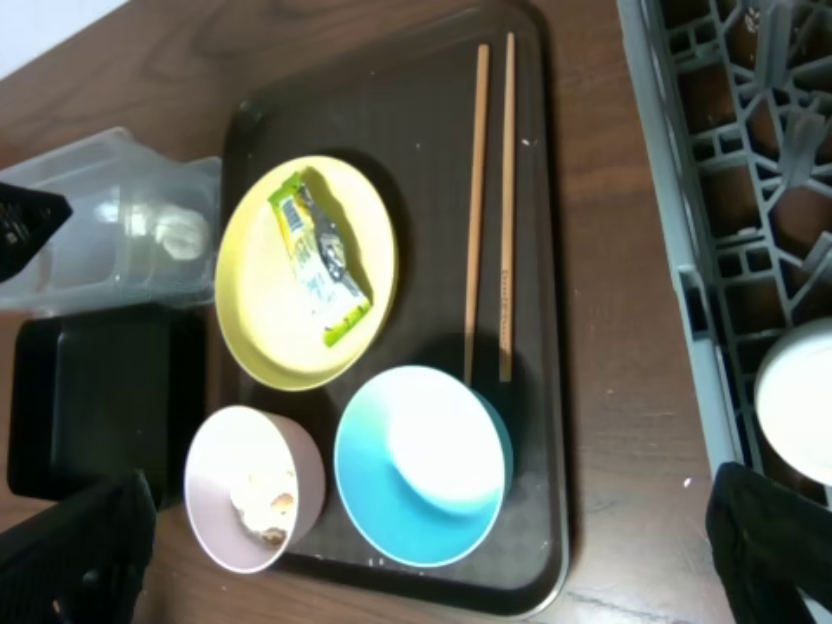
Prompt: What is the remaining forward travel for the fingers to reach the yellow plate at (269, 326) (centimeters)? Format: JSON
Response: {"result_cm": 35.1}

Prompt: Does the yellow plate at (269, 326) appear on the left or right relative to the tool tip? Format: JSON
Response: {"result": "left"}

